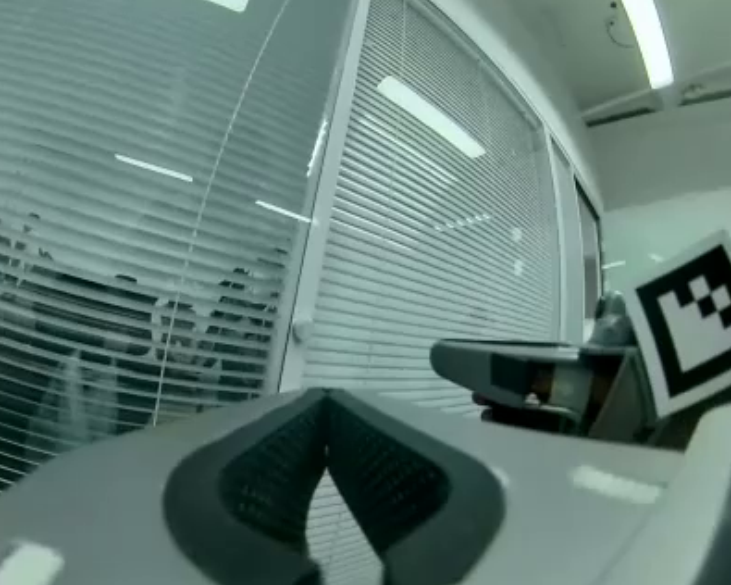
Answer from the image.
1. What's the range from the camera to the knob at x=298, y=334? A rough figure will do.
Its depth is about 39 cm.
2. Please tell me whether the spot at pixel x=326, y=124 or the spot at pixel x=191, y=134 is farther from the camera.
The farther one is the spot at pixel x=326, y=124.
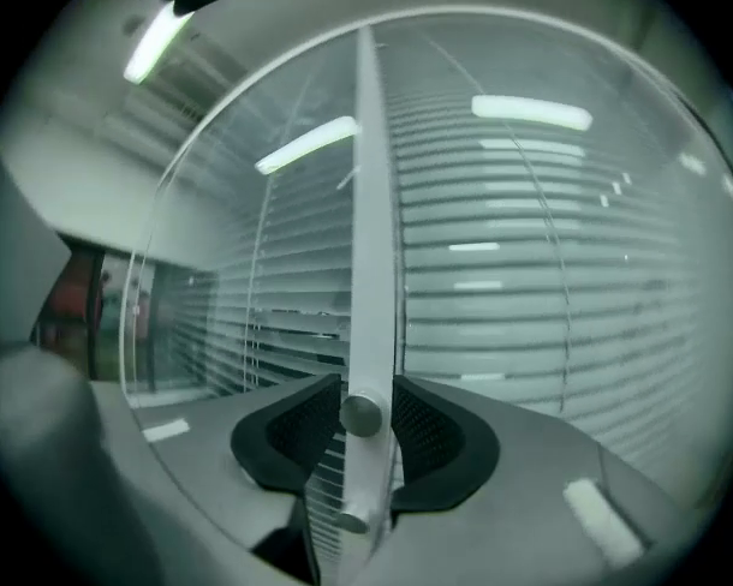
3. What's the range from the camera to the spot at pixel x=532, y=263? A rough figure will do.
Its depth is about 11 cm.
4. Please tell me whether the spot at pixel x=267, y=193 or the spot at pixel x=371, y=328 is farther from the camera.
The farther one is the spot at pixel x=267, y=193.
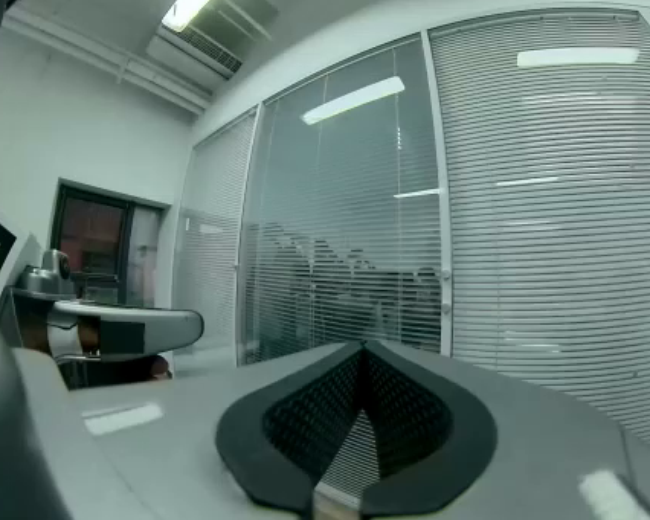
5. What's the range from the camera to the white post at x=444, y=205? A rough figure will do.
Its depth is about 62 cm.
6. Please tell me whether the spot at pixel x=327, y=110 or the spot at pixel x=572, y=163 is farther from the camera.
The farther one is the spot at pixel x=327, y=110.
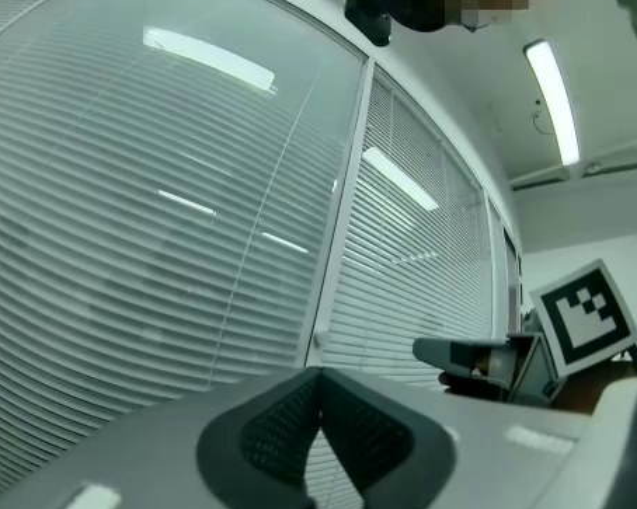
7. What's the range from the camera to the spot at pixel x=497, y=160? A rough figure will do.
Its depth is about 171 cm.
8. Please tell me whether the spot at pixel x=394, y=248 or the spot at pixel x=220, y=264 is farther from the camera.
The farther one is the spot at pixel x=394, y=248.
